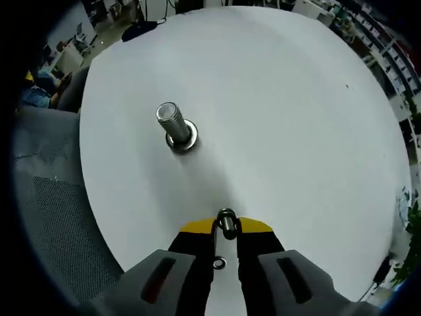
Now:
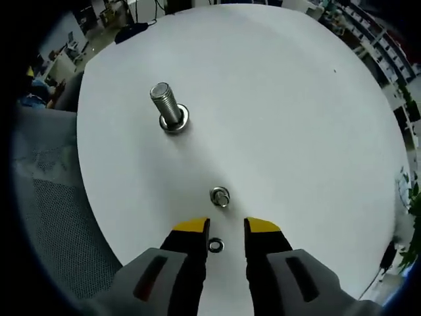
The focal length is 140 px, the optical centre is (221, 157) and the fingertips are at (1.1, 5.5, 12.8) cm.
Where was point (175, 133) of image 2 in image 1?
[182, 152]
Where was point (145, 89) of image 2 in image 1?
[150, 95]
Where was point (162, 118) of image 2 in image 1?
[168, 135]
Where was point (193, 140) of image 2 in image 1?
[202, 158]
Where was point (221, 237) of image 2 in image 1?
[224, 256]
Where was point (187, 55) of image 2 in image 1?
[195, 59]
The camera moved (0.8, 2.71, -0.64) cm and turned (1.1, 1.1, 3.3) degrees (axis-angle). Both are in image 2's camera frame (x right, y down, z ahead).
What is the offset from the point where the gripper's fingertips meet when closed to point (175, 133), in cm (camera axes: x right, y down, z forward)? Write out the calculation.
In image 1: (182, 152)
Lens distortion: small
Without the rotation = (182, 152) rotated by (-1.1, -1.1, -3.3) degrees = (179, 157)
Parallax in y = 157 - 133 = 24 px
Pixels from centre = 157 - 157 = 0 px
Depth = (focal length * move down - pixels from centre * move ahead) / parallax = (140 * 2.71 - 0 * (-0.64)) / 24 = (379.4 - 0) / 24 = 379.4 / 24 = 15.8 cm
Right of the camera ≈ -5.5 cm
Down from the camera ≈ -2.9 cm
From the fingertips = (right, down, depth) - fingertips = (-5.5, -2.9, 15.8) - (1.1, 5.5, 12.8) = (-6.6, -8.4, 3.0) cm
Is that point where the fingertips would close? no
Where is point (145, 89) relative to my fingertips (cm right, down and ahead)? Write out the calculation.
In image 1: (150, 95)
Lens distortion: too large to triangulate
Depth ≈ 17.4 cm
Right of the camera ≈ -11.8 cm
Down from the camera ≈ -10.5 cm
From the fingertips = (right, down, depth) - fingertips = (-11.8, -10.5, 17.4) - (1.1, 5.5, 12.8) = (-12.9, -16.0, 4.6) cm
Is that point where the fingertips would close? no
